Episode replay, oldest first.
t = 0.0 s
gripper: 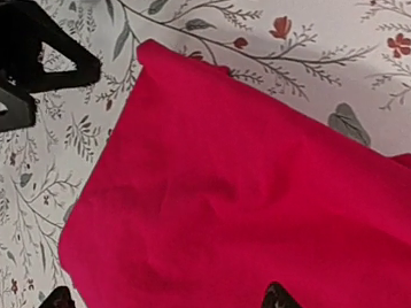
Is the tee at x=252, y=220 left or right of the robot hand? right
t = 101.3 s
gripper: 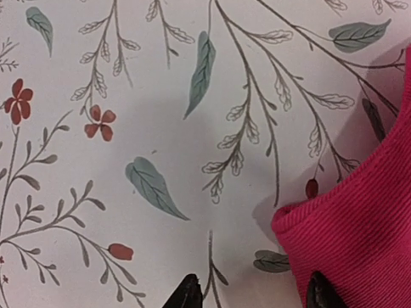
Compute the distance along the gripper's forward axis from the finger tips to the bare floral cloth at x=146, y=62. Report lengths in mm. 50
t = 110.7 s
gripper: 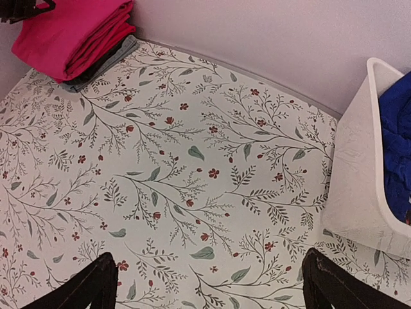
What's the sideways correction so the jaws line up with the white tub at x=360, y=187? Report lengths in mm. 177 to the right
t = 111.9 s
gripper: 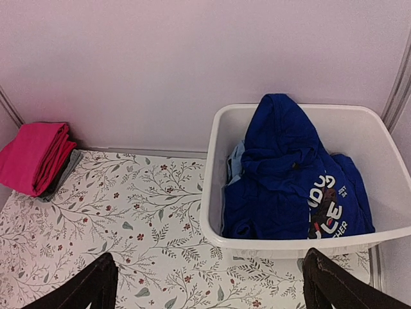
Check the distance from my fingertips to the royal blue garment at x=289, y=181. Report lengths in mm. 334
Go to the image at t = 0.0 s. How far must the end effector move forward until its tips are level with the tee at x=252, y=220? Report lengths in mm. 90
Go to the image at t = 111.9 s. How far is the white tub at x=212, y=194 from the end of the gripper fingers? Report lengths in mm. 218
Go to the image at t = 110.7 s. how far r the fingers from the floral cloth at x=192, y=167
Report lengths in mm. 259
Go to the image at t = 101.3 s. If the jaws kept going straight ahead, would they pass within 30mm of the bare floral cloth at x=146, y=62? nope
